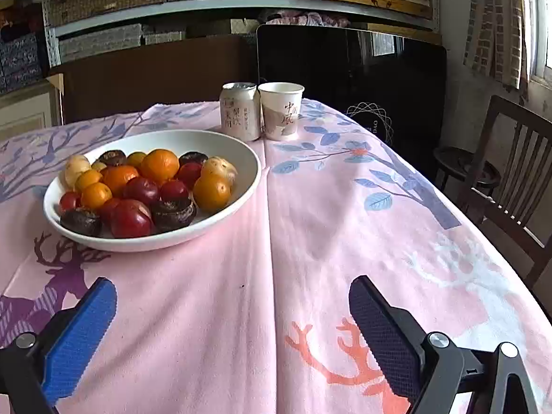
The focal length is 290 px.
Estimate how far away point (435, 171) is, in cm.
124.1
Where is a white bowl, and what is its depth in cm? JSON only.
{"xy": [241, 159], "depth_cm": 35.8}
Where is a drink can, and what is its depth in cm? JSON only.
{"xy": [240, 111], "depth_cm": 42.9}
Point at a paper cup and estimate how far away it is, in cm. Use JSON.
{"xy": [281, 110], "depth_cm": 42.5}
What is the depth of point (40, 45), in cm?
102.3
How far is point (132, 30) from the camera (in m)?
1.061
